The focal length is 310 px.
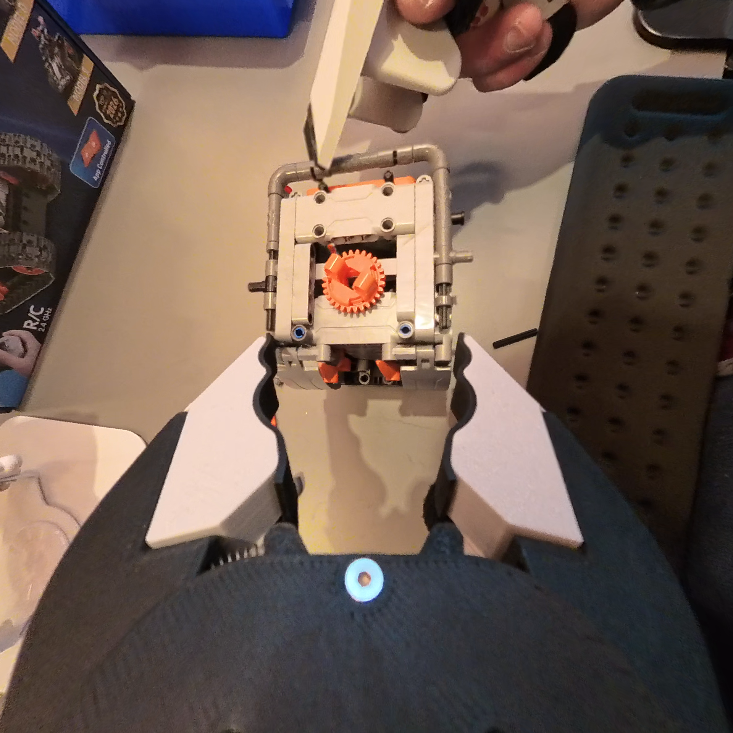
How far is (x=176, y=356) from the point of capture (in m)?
0.27

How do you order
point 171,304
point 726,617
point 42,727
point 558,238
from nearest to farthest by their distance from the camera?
point 42,727 → point 726,617 → point 558,238 → point 171,304

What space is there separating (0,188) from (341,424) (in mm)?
312

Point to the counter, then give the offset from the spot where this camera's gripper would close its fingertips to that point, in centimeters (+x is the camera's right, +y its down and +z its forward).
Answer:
[190, 222], offset (-16.0, -11.5, 12.7)

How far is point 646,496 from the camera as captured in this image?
0.600 feet

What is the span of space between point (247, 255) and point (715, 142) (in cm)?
33.6

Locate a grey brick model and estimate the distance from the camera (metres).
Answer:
[357,277], 0.141 metres

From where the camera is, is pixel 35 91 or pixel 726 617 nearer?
pixel 726 617

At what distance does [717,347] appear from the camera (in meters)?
0.18

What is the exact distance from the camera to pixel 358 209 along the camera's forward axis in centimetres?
13.7

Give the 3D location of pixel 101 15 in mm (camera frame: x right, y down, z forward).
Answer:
(-254, -336, 294)

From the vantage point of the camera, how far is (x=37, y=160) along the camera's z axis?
0.810 ft

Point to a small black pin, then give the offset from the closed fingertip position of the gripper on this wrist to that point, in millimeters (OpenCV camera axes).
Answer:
[322,184], offset (-21, -72, -4)

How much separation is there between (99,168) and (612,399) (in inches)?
18.31

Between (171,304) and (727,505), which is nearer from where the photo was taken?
(727,505)

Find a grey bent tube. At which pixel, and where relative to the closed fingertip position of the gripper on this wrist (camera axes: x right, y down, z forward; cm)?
(432, 159), offset (2.9, -7.7, -1.5)

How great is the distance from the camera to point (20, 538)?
0.26 meters

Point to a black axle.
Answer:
[515, 338]

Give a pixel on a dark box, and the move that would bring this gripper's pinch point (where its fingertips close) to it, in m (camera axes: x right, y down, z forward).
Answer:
(47, 159), offset (-0.261, -0.154, 0.100)

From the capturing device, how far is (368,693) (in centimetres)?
3.9

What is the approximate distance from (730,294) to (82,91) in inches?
19.96

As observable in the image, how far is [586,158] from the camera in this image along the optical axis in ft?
0.70

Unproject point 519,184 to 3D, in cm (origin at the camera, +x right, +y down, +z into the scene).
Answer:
(11.6, -13.8, 23.4)
